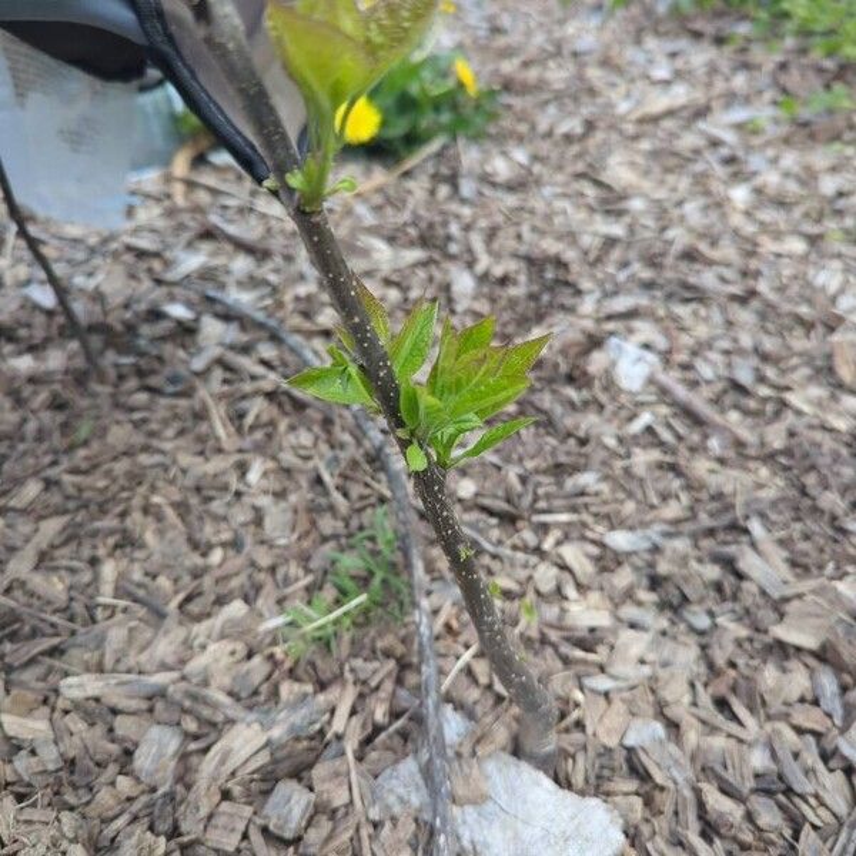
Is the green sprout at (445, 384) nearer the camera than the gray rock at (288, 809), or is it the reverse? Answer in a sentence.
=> Weighing the green sprout at (445, 384) against the gray rock at (288, 809) for camera distance, the nearer is the green sprout.
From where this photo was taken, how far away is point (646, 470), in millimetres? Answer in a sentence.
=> In this image, the depth of point (646, 470) is roughly 657 mm.
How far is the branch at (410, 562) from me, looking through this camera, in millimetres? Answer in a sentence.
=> The depth of the branch at (410, 562) is 577 mm.
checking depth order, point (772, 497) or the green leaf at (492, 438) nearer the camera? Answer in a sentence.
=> In the depth comparison of point (772, 497) and the green leaf at (492, 438), the closer one is the green leaf at (492, 438).
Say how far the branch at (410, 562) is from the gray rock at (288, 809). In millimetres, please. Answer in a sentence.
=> The distance separating the branch at (410, 562) and the gray rock at (288, 809) is roughly 118 mm.
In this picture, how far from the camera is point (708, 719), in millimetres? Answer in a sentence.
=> Looking through the camera, point (708, 719) is about 552 mm away.
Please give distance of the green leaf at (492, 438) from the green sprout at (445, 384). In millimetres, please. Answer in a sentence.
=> The estimated distance from the green sprout at (445, 384) to the green leaf at (492, 438) is 23 mm.
